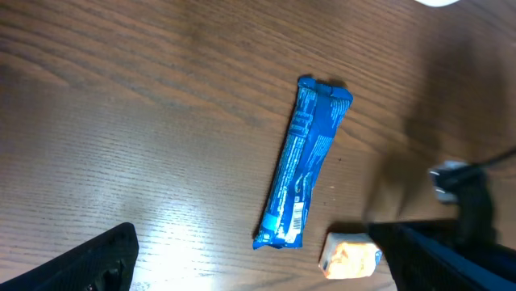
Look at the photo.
the long blue foil bar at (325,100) sideways distance from gripper = Right by 6.7 centimetres
